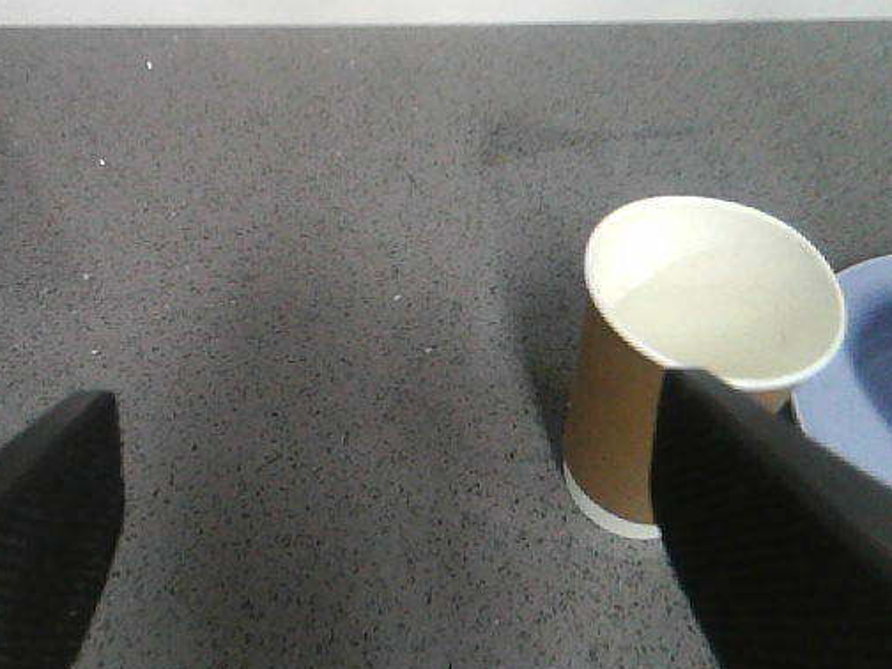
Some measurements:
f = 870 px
Question: To group a napkin with the cup, which side of the photo, right or left, should it be placed on?
Options: right | left
Answer: right

Question: To place a caption next to the cup outside the gap between the cup and the gripper, should it sit to the left or right of the cup?
Options: left | right
Answer: right

Question: To tow the plate at (857, 407) further from the centre of the photo, which side of it should the rope be tied to, right or left?
Options: right | left
Answer: right

